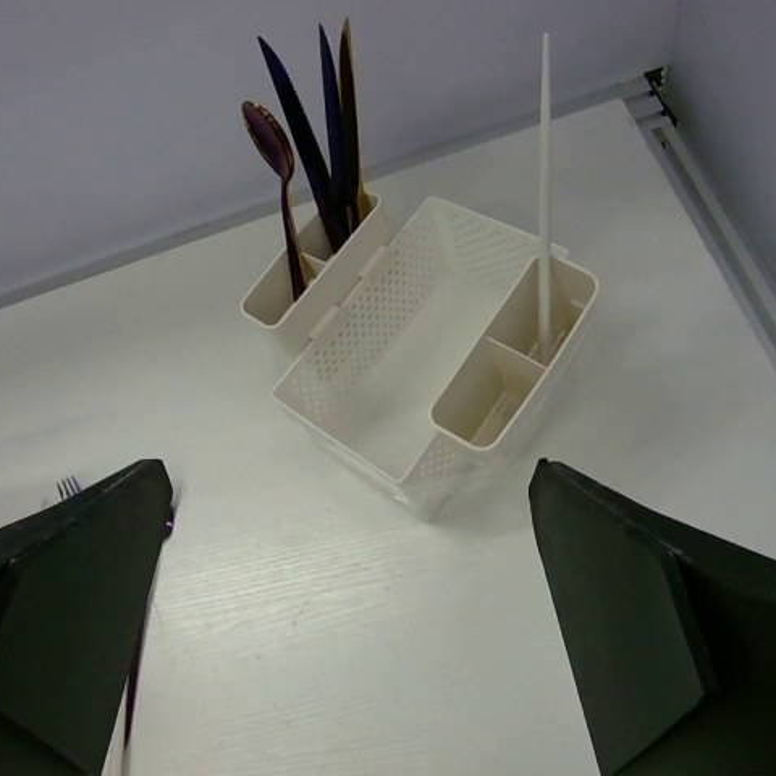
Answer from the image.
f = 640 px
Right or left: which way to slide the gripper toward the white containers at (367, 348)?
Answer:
The white containers at (367, 348)? right.
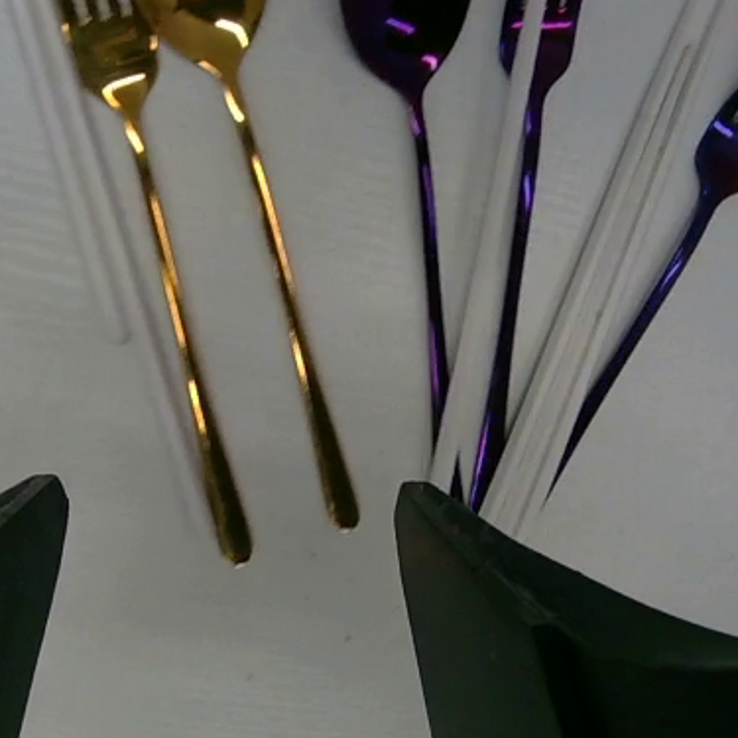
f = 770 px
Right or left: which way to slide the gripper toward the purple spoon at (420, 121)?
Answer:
The purple spoon at (420, 121)? right.
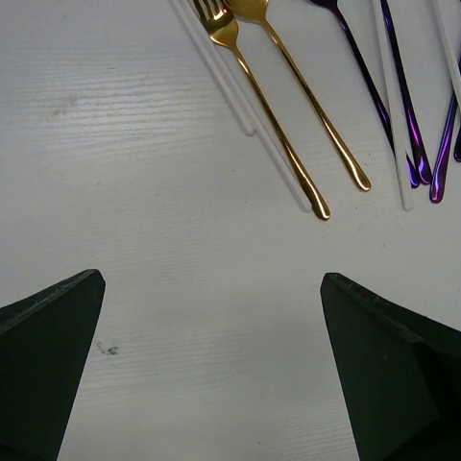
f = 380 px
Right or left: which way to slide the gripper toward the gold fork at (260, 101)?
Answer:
The gold fork at (260, 101)? right.
